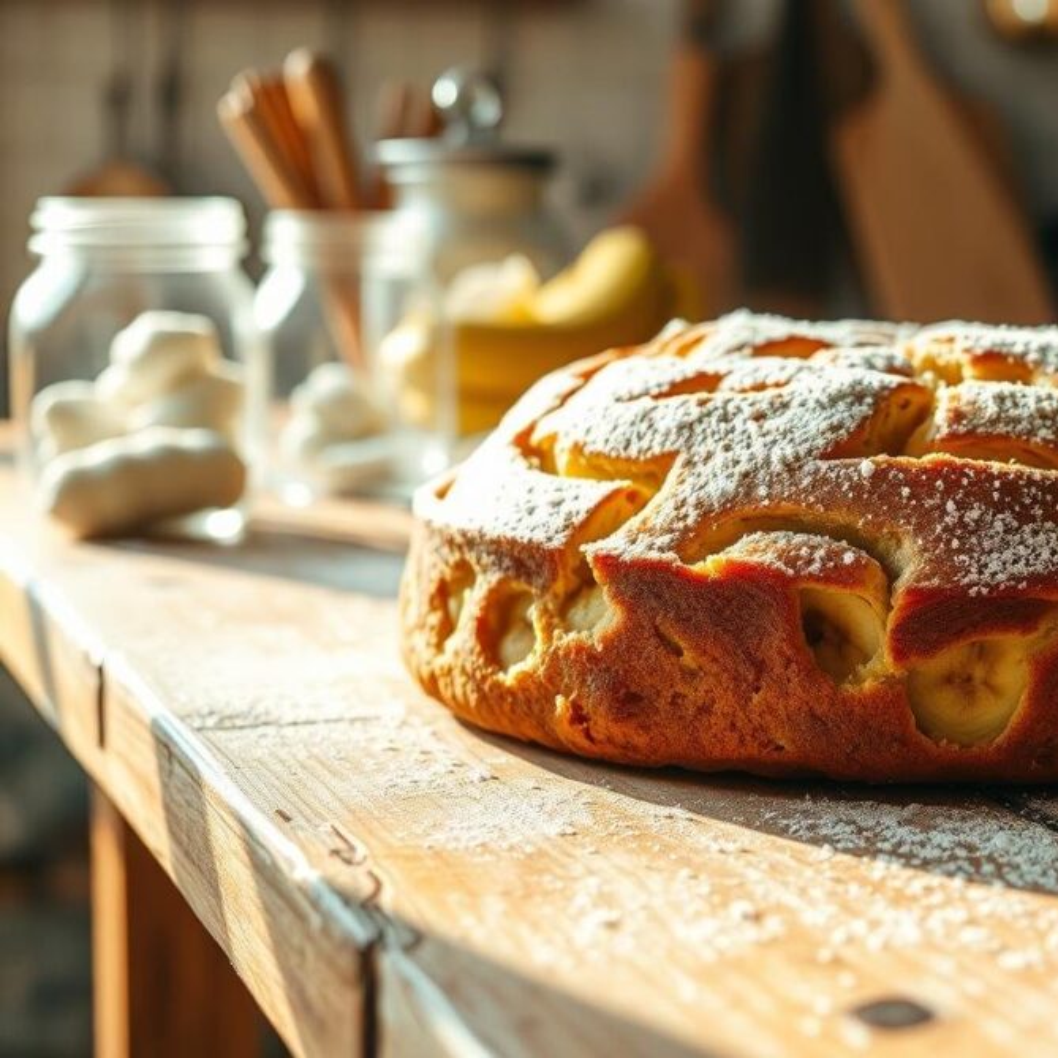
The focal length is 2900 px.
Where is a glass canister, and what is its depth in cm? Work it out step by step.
Position in the image: (135, 361)
Endpoints: (132, 198), (143, 524)
Span in pixels = sqrt((143 - 132)^2 + (524 - 198)^2) = 326 px
Physical span: about 9.0 cm
Distance from the camera = focal length * physical span / span in pixels = 2900 * 9.0 / 326 = 80.1 cm
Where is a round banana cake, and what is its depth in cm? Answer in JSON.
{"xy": [918, 557], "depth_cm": 53.5}
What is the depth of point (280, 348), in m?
0.855
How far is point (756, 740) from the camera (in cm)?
53.8
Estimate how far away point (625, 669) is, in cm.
54.6
